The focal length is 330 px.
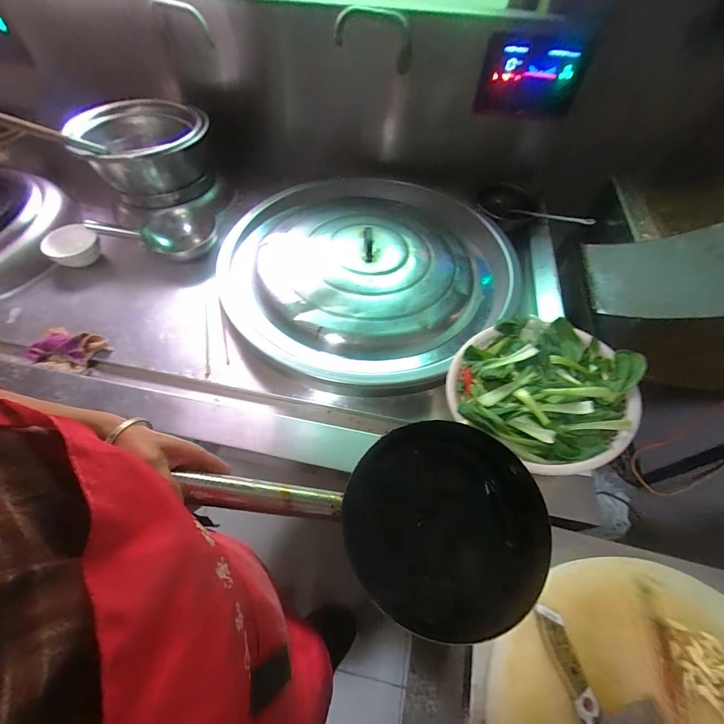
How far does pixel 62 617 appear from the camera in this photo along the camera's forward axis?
14.8 centimetres

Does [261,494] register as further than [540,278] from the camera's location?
No

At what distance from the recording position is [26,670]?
0.131m

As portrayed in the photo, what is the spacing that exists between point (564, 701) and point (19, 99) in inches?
82.29

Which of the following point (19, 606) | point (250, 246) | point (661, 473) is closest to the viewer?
point (19, 606)

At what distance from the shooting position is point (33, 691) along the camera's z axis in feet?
0.421

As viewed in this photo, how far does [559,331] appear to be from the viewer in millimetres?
660

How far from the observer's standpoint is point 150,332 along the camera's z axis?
808 mm

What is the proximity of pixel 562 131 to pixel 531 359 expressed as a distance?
0.975 metres

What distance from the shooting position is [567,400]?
1.879 ft

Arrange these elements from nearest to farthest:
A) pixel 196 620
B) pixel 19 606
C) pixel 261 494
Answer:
pixel 19 606 → pixel 196 620 → pixel 261 494

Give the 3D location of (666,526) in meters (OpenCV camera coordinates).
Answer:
(0.984, 0.533, 1.076)

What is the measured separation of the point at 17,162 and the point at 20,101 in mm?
419

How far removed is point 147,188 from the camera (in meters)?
0.924

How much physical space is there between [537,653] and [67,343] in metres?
1.038

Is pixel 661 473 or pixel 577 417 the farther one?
pixel 661 473

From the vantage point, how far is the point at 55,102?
113.6 cm

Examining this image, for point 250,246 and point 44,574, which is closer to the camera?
point 44,574

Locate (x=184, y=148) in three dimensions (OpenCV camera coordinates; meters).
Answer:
(-0.494, -0.594, 0.922)

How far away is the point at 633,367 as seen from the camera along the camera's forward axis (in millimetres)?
585

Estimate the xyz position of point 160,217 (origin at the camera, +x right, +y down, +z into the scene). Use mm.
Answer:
(-581, -418, 958)

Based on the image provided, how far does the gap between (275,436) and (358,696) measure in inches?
36.09

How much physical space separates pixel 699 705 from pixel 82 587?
0.652 meters
